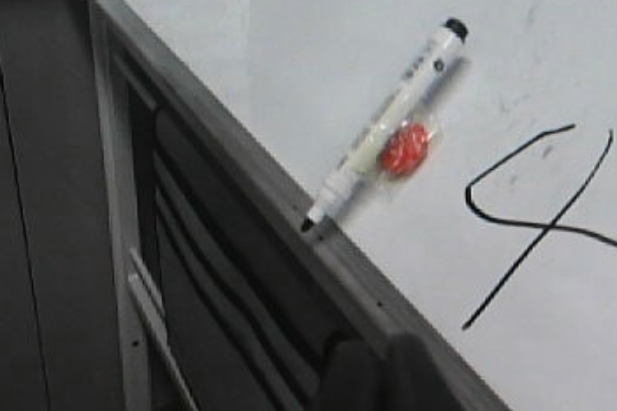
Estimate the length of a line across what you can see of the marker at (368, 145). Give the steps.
True size: about 13.4 cm
Edges: (303, 231), (462, 25)
Size in pixels = sqrt((462 - 303)^2 + (231 - 25)^2) = 260 px
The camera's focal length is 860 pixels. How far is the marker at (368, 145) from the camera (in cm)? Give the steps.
Distance from the camera = focal length * true size / size in pixels = 860 * 13.4 / 260 = 44.3 cm
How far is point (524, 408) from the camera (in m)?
0.327
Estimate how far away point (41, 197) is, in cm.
113.2
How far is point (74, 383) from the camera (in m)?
1.275
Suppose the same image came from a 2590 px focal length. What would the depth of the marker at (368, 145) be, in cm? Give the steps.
Distance from the camera = focal length * true size / size in pixels = 2590 * 13.4 / 260 = 133.5 cm
